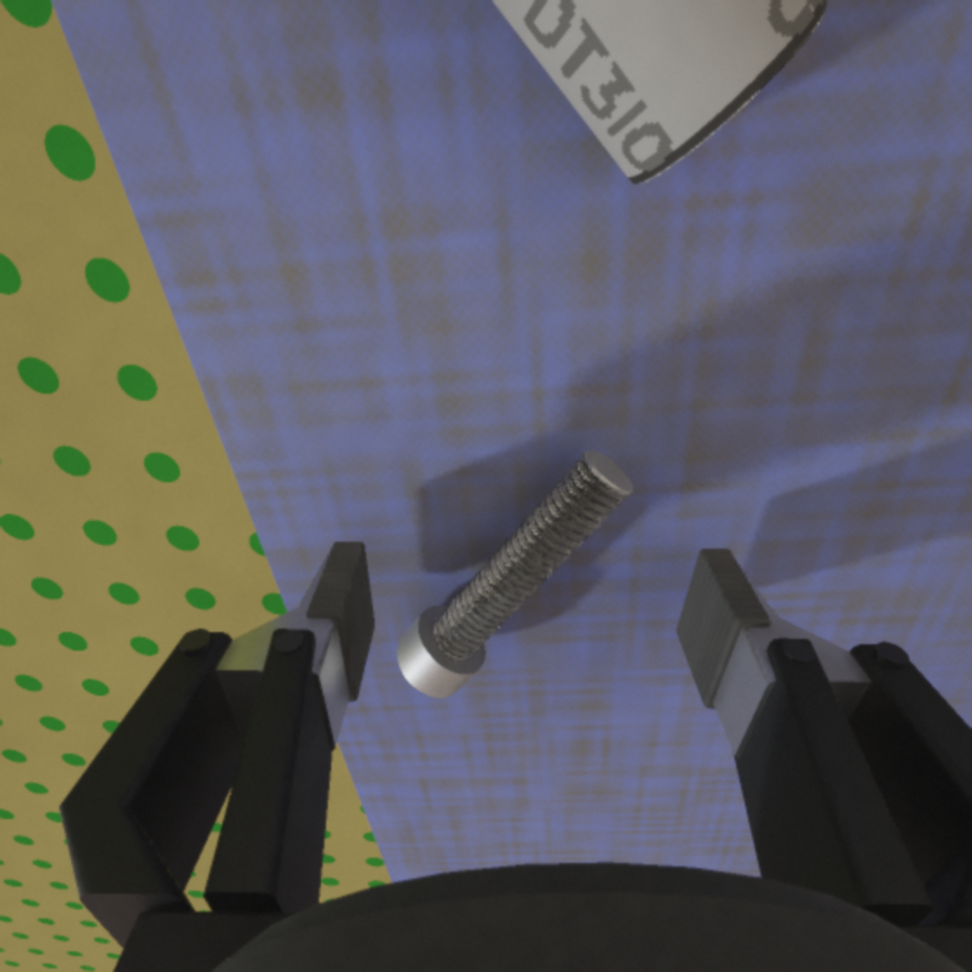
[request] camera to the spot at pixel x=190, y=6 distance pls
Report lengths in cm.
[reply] 7.5 cm.
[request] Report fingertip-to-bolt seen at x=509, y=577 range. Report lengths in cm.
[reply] 1.0 cm.
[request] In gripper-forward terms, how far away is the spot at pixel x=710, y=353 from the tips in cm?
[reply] 0.9 cm.
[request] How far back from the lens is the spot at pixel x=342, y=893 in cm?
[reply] 22.1 cm.
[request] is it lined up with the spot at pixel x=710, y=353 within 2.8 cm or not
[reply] No.
